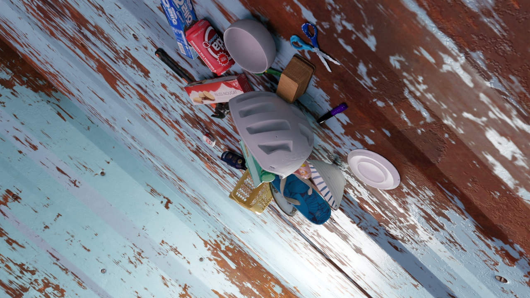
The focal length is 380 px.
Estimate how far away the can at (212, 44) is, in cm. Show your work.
Opposite edges: (193, 25), (228, 69)
Actual span across the view: about 15.4 cm
Apparent span = sqrt((228 - 193)^2 + (69 - 25)^2) = 56 px
Distance = focal length * actual span / apparent span = 380 * 15.4 / 56 = 104.5 cm
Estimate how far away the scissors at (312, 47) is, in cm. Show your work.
Opposite edges: (301, 27), (331, 71)
Actual span across the view: about 11.6 cm
Apparent span = sqrt((331 - 301)^2 + (71 - 27)^2) = 53 px
Distance = focal length * actual span / apparent span = 380 * 11.6 / 53 = 83.2 cm
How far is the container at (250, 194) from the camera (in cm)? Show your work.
Opposite edges: (236, 184), (269, 204)
Actual span across the view: about 14.8 cm
Apparent span = sqrt((269 - 236)^2 + (204 - 184)^2) = 39 px
Distance = focal length * actual span / apparent span = 380 * 14.8 / 39 = 144.2 cm
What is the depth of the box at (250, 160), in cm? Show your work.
Opposite edges: (240, 140), (259, 185)
Actual span across the view: about 17.5 cm
Apparent span = sqrt((259 - 240)^2 + (185 - 140)^2) = 49 px
Distance = focal length * actual span / apparent span = 380 * 17.5 / 49 = 135.7 cm
